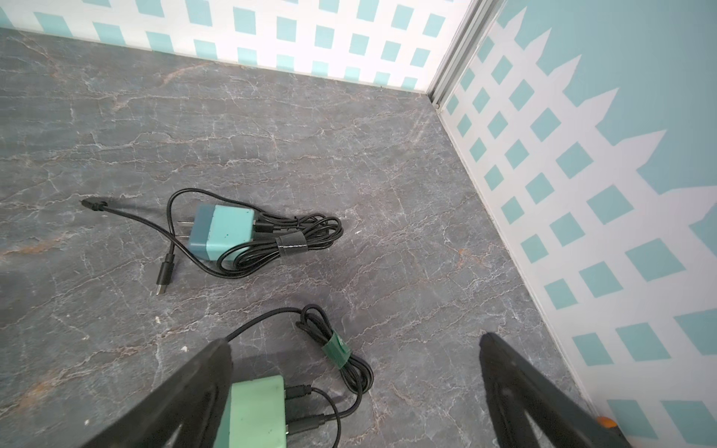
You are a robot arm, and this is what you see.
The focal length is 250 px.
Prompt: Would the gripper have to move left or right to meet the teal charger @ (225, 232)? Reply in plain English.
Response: Relative to my fingers, the teal charger @ (225, 232) is on my left.

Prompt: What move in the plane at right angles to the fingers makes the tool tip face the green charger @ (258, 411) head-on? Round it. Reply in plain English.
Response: For a straight-on approach to the green charger @ (258, 411), shift the end effector 6cm to the left and 8cm down.

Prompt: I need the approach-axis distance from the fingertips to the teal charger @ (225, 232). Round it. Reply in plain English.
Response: The axial distance from the jaws to the teal charger @ (225, 232) is 12cm.

